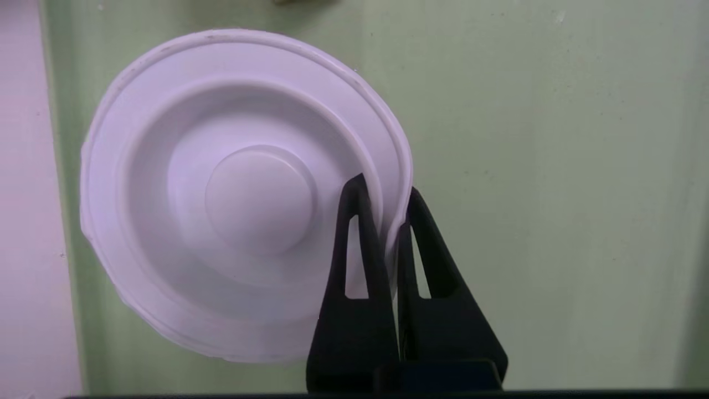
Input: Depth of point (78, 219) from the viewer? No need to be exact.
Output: 165mm
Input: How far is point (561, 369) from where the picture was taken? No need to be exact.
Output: 152mm
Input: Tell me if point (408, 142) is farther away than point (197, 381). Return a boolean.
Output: false
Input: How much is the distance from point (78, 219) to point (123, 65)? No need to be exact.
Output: 74mm
